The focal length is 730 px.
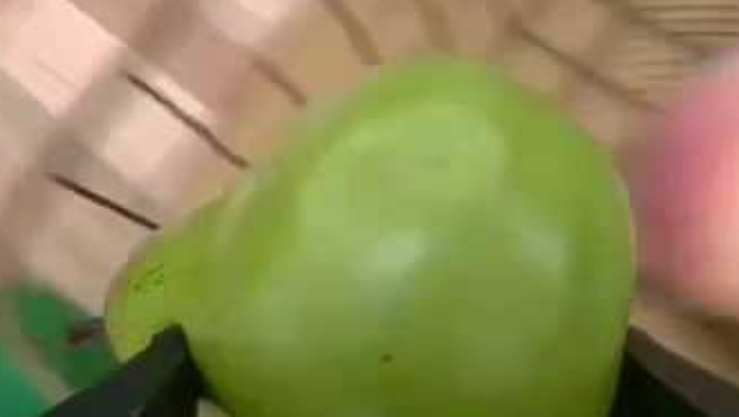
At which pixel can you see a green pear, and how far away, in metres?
(408, 326), 0.079 metres

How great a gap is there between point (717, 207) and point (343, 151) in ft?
0.443

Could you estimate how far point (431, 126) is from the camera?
86 mm

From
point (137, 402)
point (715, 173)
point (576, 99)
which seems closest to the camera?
point (137, 402)

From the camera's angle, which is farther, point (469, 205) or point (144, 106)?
point (144, 106)

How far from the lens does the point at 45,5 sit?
330 millimetres

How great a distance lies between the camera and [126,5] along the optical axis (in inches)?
12.62

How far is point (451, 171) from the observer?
8.3 cm

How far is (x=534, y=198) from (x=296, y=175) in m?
0.028

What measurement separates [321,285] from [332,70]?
219mm

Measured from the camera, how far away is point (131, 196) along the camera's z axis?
29.7cm

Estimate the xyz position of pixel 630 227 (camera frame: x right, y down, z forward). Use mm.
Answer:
(32, 2, 92)

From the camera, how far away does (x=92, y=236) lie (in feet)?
0.969

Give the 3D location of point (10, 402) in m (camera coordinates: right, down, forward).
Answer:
(-0.116, 0.062, 0.222)

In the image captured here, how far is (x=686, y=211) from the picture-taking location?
0.630ft

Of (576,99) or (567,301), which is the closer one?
(567,301)

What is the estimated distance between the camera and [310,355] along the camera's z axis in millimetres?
82

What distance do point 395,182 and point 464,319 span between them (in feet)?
0.056
